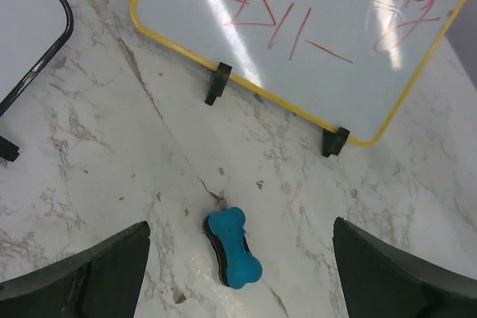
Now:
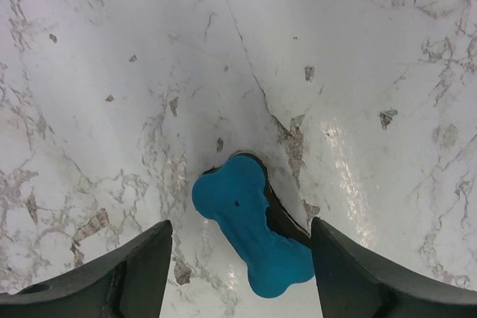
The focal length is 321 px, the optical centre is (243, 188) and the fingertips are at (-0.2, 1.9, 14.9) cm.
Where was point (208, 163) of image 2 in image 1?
[182, 224]
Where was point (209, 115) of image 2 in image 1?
[178, 198]
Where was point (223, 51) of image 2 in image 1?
[179, 167]
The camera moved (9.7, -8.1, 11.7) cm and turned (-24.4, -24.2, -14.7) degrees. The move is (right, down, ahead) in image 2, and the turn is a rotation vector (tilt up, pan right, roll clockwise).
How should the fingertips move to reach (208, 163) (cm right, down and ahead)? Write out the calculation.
Same point in image 1: (182, 224)
Lens distortion: small
Corrected for the turn = (182, 224) rotated by (24.4, 24.2, 14.7) degrees = (332, 83)
Parallax in x = 332 − 208 = 124 px
Pixels from centre = 332 − 243 = 89 px
Depth = (focal length × move right − pixels from centre × move ahead) ÷ parallax = (321 × 9.7 − 89 × 11.7) ÷ 124 = (3113.7 − 1041.3) ÷ 124 = 2072.4 ÷ 124 = 16.7 cm
Right of the camera = (x − centre x) × depth ÷ focal length = (208 − 243) × 16.7 ÷ 321 = -1.8 cm
Down from the camera = (y − centre y) × depth ÷ focal length = (163 − 188) × 16.7 ÷ 321 = -1.3 cm
Offset = (right, down, depth) − fingertips = (-1.8, -1.3, 16.7) − (-0.2, 1.9, 14.9) = (-1.6, -3.2, 1.8) cm
If I closed now, would that point be between the fingertips? no
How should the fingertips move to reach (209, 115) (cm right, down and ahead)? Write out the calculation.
Same point in image 1: (178, 198)
Lens distortion: small
Corrected for the turn = (178, 198) rotated by (24.4, 24.2, 14.7) degrees = (336, 53)
Parallax in x = 336 − 209 = 127 px
Pixels from centre = 336 − 243 = 93 px
Depth = (focal length × move right − pixels from centre × move ahead) ÷ parallax = (321 × 9.7 − 93 × 11.7) ÷ 127 = (3113.7 − 1088.1) ÷ 127 = 2025.6 ÷ 127 = 15.9 cm
Right of the camera = (x − centre x) × depth ÷ focal length = (209 − 243) × 15.9 ÷ 321 = -1.7 cm
Down from the camera = (y − centre y) × depth ÷ focal length = (115 − 188) × 15.9 ÷ 321 = -3.6 cm
Offset = (right, down, depth) − fingertips = (-1.7, -3.6, 15.9) − (-0.2, 1.9, 14.9) = (-1.5, -5.5, 1.0) cm
If I closed now, would that point be between the fingertips? no
